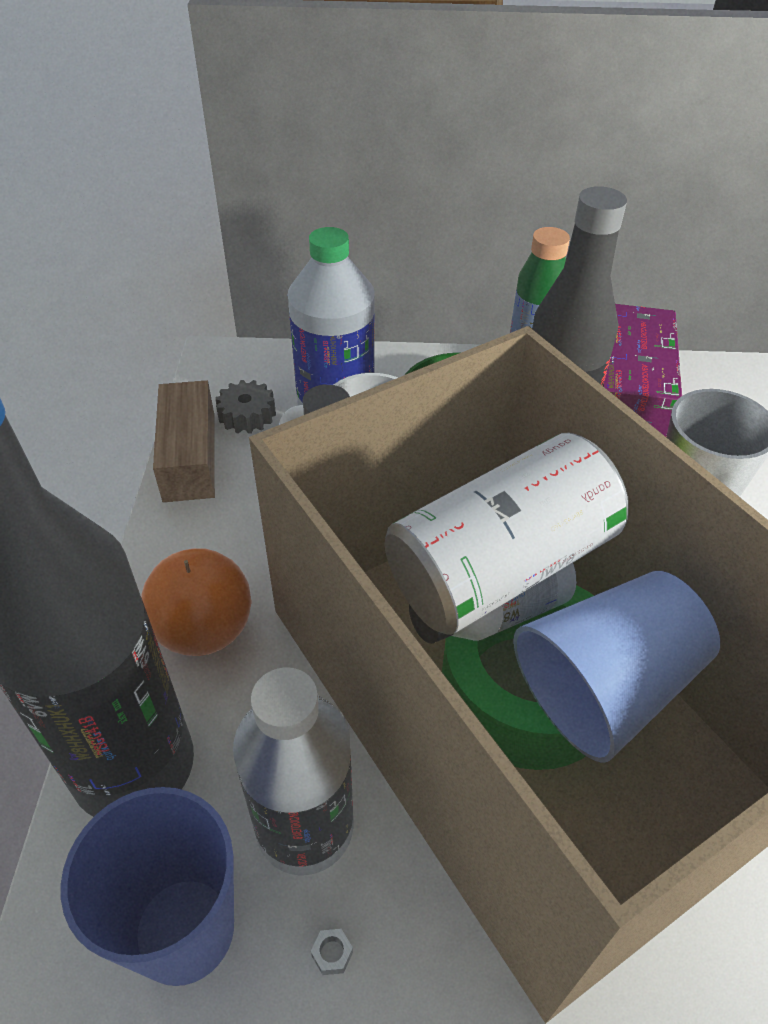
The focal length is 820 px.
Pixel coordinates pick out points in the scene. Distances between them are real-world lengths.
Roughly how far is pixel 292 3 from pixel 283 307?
0.348 meters

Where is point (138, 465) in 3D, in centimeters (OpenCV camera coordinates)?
(-59.7, -11.3, 200.6)

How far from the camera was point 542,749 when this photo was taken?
1.601 ft

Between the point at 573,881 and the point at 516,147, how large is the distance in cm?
79.7

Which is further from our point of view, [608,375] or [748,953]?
[608,375]

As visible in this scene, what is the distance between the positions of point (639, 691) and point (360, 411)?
221 millimetres

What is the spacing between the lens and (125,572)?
0.376 meters

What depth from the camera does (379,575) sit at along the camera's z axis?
608 millimetres

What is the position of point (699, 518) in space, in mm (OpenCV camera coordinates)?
(176, 4, 460)

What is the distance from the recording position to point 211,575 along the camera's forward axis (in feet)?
1.736

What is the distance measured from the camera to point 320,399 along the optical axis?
1.701 ft

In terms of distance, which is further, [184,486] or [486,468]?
[184,486]

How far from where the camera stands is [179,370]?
76.8 centimetres

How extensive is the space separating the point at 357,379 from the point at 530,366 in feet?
0.508

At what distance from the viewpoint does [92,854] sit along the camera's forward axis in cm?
39.5

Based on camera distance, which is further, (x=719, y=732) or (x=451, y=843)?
(x=719, y=732)

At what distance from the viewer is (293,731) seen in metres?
0.369

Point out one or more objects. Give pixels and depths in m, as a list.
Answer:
- cup (153,885): 0.450 m
- block (185,442): 0.648 m
